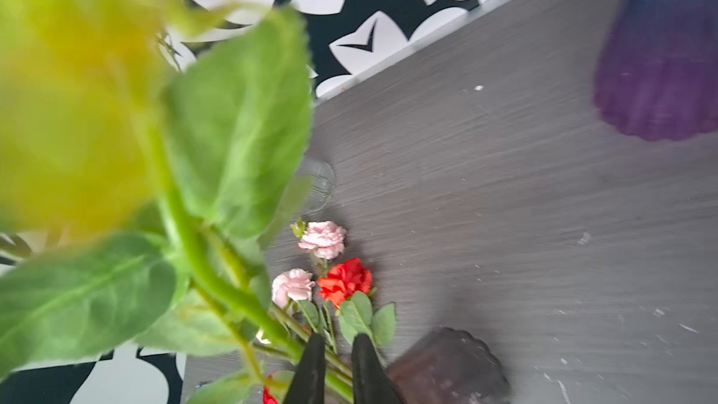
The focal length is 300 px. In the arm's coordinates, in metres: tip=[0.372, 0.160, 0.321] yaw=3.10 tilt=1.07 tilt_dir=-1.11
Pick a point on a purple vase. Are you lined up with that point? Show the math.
Purple vase: pixel (689, 50)
Going straight down, the gripper lands at: (535, 323)
Gap right in the picture ≈ 0.146 m
Gap up in the picture ≈ 0.157 m
Picture right, in the arm's axes = (cos(yaw), sin(yaw)) = (cos(3.10), sin(3.10)) = (-0.999, 0.042)
Picture up, in the arm's axes = (-sin(yaw), cos(yaw)) = (-0.042, -0.999)
Move = gap right × picture right + gap up × picture up = 0.146 × (-0.999, 0.042) + 0.157 × (-0.042, -0.999) = (-0.152, -0.151) m
New position = tip + move = (0.372, 0.160) + (-0.152, -0.151) = (0.220, 0.009) m
Distance to move = √((-0.152)² + (-0.151)²) = 0.214 m
Lined up (within 0.02 m)? 0.214 ≥ 0.02, so no
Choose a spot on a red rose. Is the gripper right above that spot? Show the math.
Red rose: pixel (348, 278)
Going straight down, the gripper lands at: (535, 323)
Gap right in the picture ≈ -0.206 m
Gap up in the picture ≈ 0.051 m
Picture right, in the arm's axes = (cos(yaw), sin(yaw)) = (cos(3.10), sin(3.10)) = (-0.999, 0.042)
Picture up, in the arm's axes = (-sin(yaw), cos(yaw)) = (-0.042, -0.999)
Move = gap right × picture right + gap up × picture up = -0.206 × (-0.999, 0.042) + 0.051 × (-0.042, -0.999) = (0.204, -0.060) m
New position = tip + move = (0.372, 0.160) + (0.204, -0.060) = (0.576, 0.100) m
Distance to move = √(0.204² + (-0.060)²) = 0.213 m
Lined up (within 0.02 m)? 0.213 ≥ 0.02, so no
